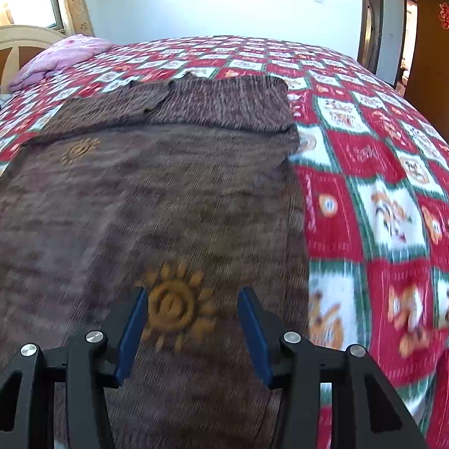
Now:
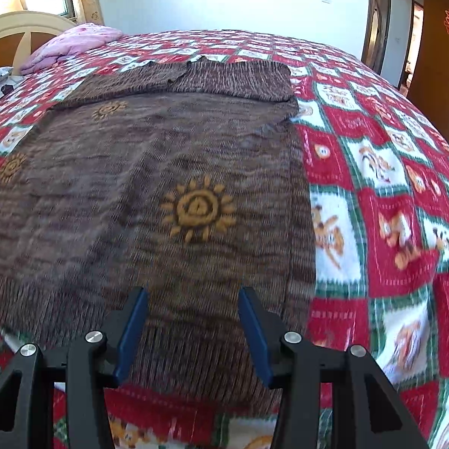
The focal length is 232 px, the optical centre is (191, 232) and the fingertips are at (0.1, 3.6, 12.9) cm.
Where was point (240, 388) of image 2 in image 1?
out of view
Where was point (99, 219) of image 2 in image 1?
[66, 310]
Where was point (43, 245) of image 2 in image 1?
[16, 328]
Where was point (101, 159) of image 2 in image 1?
[66, 227]
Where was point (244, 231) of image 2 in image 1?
[225, 335]
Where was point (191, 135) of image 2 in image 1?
[167, 193]
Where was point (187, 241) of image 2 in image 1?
[157, 349]
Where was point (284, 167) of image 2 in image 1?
[280, 245]
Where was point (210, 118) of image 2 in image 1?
[191, 166]
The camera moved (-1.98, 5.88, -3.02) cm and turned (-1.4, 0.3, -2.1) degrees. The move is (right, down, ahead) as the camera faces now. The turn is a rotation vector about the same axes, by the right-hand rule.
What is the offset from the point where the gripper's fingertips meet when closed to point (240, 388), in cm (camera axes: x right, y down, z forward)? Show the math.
Match in image 1: out of view, so can't triangulate
Depth ≈ 10.8 cm
Right of the camera ≈ 2.8 cm
Down from the camera ≈ 8.9 cm
From the fingertips = (right, down, depth) - fingertips = (2.8, 8.9, 10.8) - (0.1, 3.6, 12.9) = (2.7, 5.3, -2.1) cm
Would closing now pinch that exact spot? no
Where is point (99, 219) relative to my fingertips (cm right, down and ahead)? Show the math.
Match in image 1: (66, 310)
Lens distortion: too large to triangulate
Depth ≈ 16.9 cm
Right of the camera ≈ -7.0 cm
Down from the camera ≈ -0.9 cm
From the fingertips = (right, down, depth) - fingertips = (-7.0, -0.9, 16.9) - (0.1, 3.6, 12.9) = (-7.1, -4.5, 4.0) cm
Would closing now pinch that exact spot? no
